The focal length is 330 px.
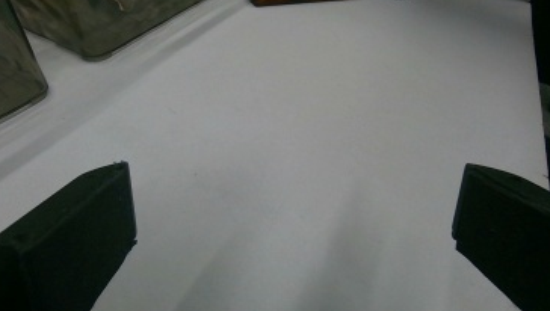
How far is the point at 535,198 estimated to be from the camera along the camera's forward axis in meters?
0.069

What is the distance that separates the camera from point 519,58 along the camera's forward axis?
0.943ft

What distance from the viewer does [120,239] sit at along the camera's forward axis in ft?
0.252

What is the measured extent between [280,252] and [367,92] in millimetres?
133

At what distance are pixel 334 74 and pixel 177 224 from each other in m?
0.151

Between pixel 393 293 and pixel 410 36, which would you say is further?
pixel 410 36

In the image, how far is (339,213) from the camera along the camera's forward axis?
6.22 inches

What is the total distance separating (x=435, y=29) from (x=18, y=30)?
313mm

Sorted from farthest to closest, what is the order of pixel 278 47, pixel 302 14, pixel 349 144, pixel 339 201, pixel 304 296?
1. pixel 302 14
2. pixel 278 47
3. pixel 349 144
4. pixel 339 201
5. pixel 304 296

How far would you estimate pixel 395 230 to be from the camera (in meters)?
0.157

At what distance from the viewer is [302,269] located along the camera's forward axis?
0.137m

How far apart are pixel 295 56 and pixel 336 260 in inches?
6.02

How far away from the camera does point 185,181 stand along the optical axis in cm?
15.6

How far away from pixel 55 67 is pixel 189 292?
162mm

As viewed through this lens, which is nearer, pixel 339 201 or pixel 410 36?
pixel 339 201

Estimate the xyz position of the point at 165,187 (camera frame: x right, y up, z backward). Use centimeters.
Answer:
(-5.2, -1.5, -15.3)

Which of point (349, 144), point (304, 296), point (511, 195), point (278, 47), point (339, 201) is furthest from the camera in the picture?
point (278, 47)

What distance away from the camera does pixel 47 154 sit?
6.06 inches

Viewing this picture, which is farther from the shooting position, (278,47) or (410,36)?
(410,36)

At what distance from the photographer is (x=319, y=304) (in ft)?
0.425

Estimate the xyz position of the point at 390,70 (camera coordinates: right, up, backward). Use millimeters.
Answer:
(86, 64, -246)

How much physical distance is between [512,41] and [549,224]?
0.319 meters

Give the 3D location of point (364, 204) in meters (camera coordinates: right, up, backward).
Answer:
(0.044, -0.024, -0.164)
